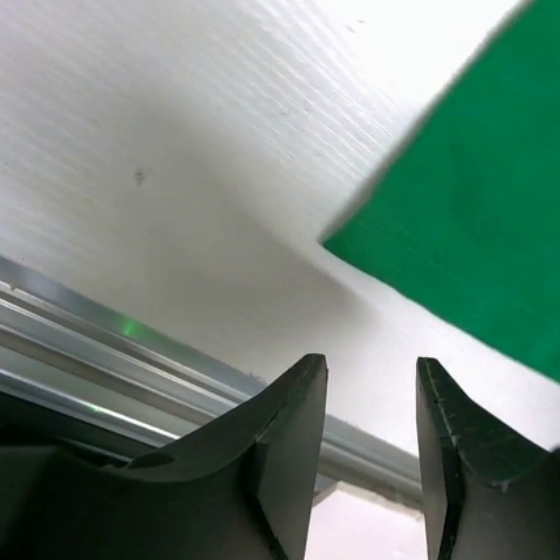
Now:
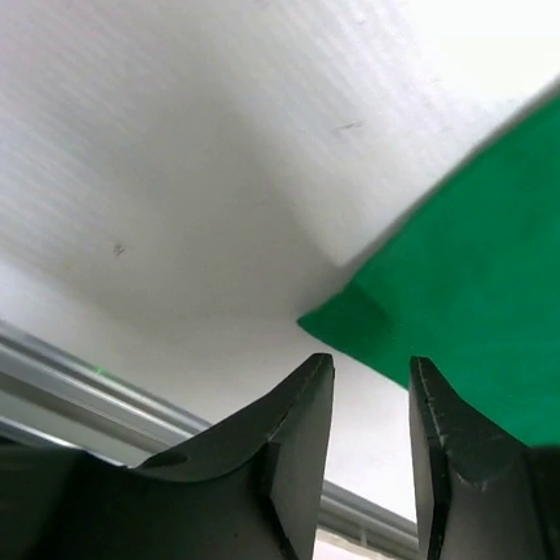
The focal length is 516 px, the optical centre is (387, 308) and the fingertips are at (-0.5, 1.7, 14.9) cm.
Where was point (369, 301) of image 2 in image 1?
[393, 215]
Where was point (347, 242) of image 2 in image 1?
[368, 150]
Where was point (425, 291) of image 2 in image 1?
[449, 199]
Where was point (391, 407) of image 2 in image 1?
[421, 335]
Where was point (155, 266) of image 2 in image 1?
[176, 193]
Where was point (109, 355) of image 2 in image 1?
[139, 299]
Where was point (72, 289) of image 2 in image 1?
[95, 226]
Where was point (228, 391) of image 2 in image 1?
[262, 335]
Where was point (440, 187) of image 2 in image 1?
[457, 81]
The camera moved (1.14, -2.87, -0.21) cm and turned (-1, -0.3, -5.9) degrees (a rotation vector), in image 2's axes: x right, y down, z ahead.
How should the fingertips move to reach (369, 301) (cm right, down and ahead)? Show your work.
Match in image 1: (393, 215)
Lens distortion: small
Corrected for the turn = (393, 215) rotated by (1, 0.3, 5.9) degrees = (406, 207)
Shift in y = 207 - 301 = -94 px
Pixels from centre = 207 - 308 = -101 px
Depth = (focal length × move down - pixels from centre × move ahead) / shift = (516 × (-2.87) - (-101) × (-0.21)) / (-94) = (-1480.92 - 21.21) / (-94) = -1502.13 / (-94) = 16.0 cm
Right of the camera = (x - centre x) × depth / focal length = (369 - 387) × 16.0 / 516 = -0.6 cm
Down from the camera = (y - centre y) × depth / focal length = (301 - 308) × 16.0 / 516 = -0.2 cm
Offset = (right, down, depth) - fingertips = (-0.6, -0.2, 16.0) - (-0.5, 1.7, 14.9) = (-0.1, -1.9, 1.1) cm
Between the fingers? no
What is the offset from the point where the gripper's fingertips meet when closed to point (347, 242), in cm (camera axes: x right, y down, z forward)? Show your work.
Match in image 1: (368, 150)
Lens distortion: small
Corrected for the turn = (368, 150) rotated by (1, 0.3, 5.9) degrees = (387, 139)
Shift in y = 139 - 242 = -103 px
Pixels from centre = 139 - 308 = -169 px
Depth = (focal length × move down - pixels from centre × move ahead) / shift = (516 × (-2.87) - (-169) × (-0.21)) / (-103) = (-1480.92 - 35.49) / (-103) = -1516.41 / (-103) = 14.7 cm
Right of the camera = (x - centre x) × depth / focal length = (347 - 387) × 14.7 / 516 = -1.1 cm
Down from the camera = (y - centre y) × depth / focal length = (242 - 308) × 14.7 / 516 = -1.9 cm
Offset = (right, down, depth) - fingertips = (-1.1, -1.9, 14.7) - (-0.5, 1.7, 14.9) = (-0.6, -3.6, -0.2) cm
Between the fingers? no
